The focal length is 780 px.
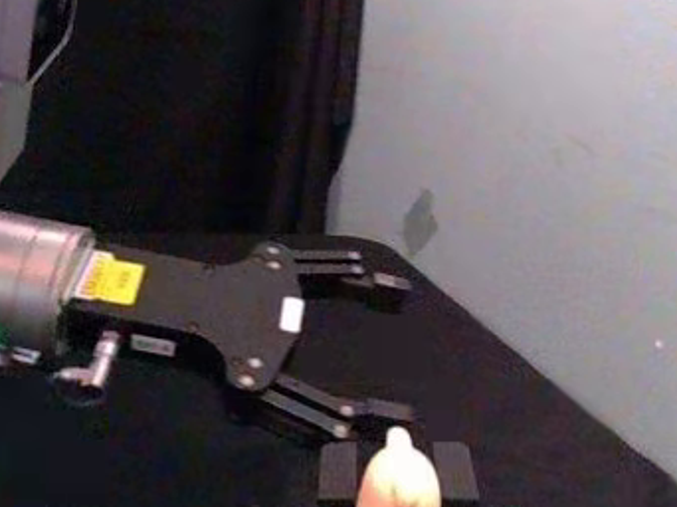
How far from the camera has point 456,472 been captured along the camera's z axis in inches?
5.89

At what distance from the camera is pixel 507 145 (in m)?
0.672

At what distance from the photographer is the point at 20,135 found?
11.86 inches

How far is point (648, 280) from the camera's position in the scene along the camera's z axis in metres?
0.525

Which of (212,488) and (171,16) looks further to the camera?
(171,16)

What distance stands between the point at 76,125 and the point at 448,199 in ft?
1.445

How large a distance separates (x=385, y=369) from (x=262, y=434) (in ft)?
0.437

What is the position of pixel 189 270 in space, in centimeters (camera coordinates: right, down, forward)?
(-6.7, 0.7, 35.2)

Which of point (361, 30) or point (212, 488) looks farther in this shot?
point (361, 30)

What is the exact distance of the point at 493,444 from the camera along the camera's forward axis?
20.33 inches

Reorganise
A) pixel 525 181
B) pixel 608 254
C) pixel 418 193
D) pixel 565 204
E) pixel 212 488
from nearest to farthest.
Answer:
1. pixel 212 488
2. pixel 608 254
3. pixel 565 204
4. pixel 525 181
5. pixel 418 193

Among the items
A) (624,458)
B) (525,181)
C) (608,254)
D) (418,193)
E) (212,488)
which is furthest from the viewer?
(418,193)

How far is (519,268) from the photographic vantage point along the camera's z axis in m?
0.658

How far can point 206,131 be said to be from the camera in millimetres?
961

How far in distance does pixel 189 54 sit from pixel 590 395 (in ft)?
1.981

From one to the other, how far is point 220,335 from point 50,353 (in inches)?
2.99

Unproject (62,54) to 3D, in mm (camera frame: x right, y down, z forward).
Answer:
(-307, -222, 864)

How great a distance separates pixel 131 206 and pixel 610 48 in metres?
0.612

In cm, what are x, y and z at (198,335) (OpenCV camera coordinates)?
(-5.8, 3.4, 32.7)

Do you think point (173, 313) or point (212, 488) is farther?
point (212, 488)

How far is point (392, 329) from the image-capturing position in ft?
2.181

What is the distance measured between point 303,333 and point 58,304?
0.332 m

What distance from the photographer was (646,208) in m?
0.525
